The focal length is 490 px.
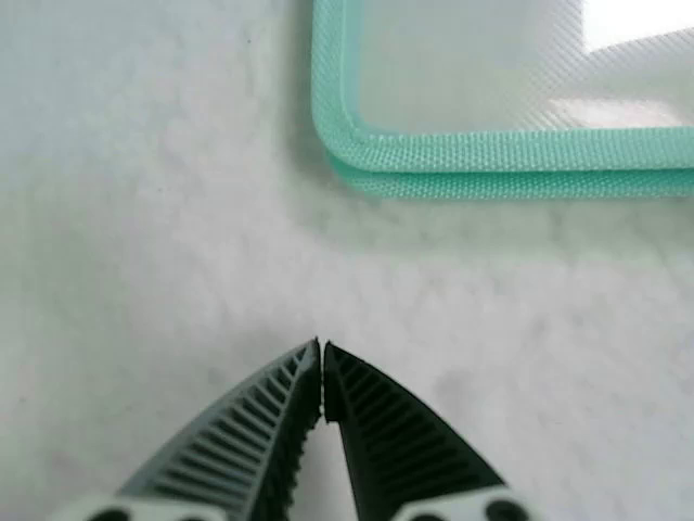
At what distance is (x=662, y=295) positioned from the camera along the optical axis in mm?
136

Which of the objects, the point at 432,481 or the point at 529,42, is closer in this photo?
the point at 432,481

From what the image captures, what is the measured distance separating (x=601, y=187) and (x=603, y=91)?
0.033 metres

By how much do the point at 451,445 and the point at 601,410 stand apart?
6.0 centimetres

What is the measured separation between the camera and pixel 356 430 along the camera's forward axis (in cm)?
9.9

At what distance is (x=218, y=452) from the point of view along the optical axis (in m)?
0.090

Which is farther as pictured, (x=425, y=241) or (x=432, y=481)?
(x=425, y=241)

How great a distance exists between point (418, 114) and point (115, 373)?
0.125m

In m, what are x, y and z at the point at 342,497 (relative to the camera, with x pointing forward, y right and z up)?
(0.140, -0.002, -0.067)

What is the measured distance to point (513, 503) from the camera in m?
0.080

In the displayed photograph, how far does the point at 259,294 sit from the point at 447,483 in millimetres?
84

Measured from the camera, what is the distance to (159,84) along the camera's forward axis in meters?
0.171

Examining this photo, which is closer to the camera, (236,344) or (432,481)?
(432,481)

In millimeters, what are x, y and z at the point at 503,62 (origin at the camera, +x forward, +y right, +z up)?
(153, 48, 62)

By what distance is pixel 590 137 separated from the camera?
0.135 meters

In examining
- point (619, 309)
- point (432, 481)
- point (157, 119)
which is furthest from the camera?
point (157, 119)

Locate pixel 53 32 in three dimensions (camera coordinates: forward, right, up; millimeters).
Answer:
(181, -109, 85)

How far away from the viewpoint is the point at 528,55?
153 mm

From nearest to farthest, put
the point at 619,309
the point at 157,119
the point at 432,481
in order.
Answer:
1. the point at 432,481
2. the point at 619,309
3. the point at 157,119

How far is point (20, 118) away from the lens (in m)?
0.176

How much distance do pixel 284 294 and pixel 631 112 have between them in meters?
0.116

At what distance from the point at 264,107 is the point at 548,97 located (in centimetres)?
8.9

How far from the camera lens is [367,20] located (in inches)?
6.31
